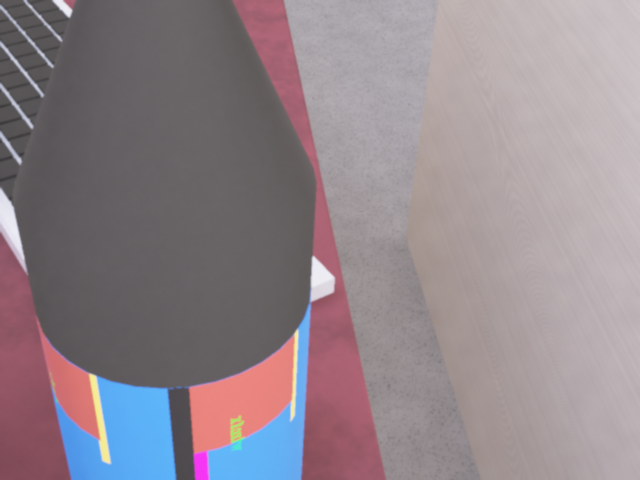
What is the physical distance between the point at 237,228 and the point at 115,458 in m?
0.08

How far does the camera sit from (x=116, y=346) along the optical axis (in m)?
0.21

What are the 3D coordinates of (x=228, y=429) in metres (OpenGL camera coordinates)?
(-0.024, -0.050, -0.239)

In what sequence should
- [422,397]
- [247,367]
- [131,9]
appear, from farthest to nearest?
[422,397] > [247,367] > [131,9]

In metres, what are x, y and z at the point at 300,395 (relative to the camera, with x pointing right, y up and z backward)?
(-0.006, -0.046, -0.264)

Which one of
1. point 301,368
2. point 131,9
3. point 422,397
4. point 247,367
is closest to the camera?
point 131,9

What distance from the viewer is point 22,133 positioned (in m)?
0.54

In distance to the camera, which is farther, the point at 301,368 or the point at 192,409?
the point at 301,368

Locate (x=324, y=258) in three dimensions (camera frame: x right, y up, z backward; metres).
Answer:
(0.002, -0.010, -0.493)

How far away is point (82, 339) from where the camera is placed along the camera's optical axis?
21.8cm

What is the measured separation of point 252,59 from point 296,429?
119 millimetres

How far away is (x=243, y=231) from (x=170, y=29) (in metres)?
0.05

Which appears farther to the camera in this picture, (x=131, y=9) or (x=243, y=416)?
(x=243, y=416)

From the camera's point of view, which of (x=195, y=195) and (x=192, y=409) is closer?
(x=195, y=195)

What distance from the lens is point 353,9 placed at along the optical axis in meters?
2.39

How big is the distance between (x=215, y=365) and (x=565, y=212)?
2.476 ft

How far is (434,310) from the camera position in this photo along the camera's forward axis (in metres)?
1.48

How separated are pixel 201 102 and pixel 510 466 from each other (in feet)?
3.35

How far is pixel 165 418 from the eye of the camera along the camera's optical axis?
0.23 m

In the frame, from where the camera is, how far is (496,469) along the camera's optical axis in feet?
3.89

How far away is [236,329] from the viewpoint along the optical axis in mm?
217

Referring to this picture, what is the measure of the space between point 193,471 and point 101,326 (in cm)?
5.7

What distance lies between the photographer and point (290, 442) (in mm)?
269
